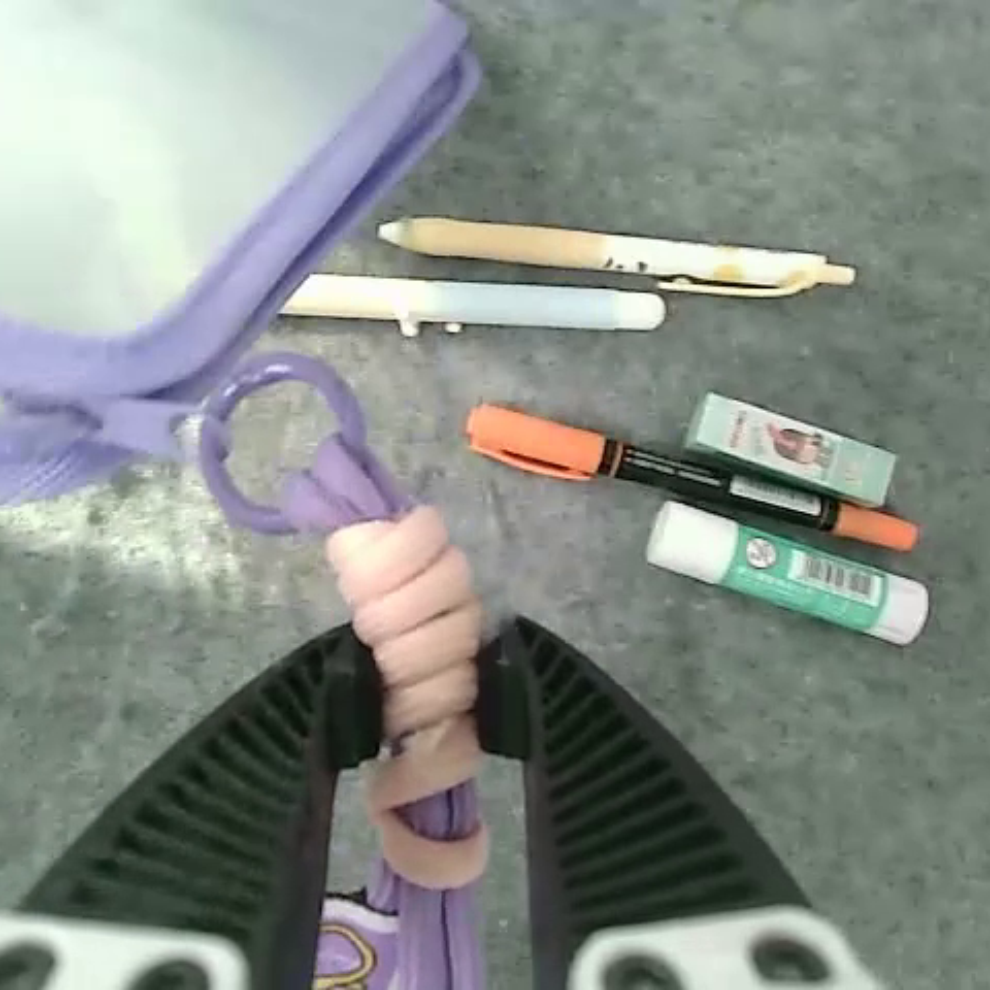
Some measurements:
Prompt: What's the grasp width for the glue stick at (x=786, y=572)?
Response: Probably around 0.7 inches.

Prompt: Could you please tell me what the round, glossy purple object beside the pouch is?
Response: It is a purple ring that links the strap to the pouch.

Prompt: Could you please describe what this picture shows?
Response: A black gripper holds a purple strap wrapped in a peach-coloured cord and attached to a purple-edged pouch, with pens, a marker, a glue stick and a small green box-shaped item lying on a grey surface.

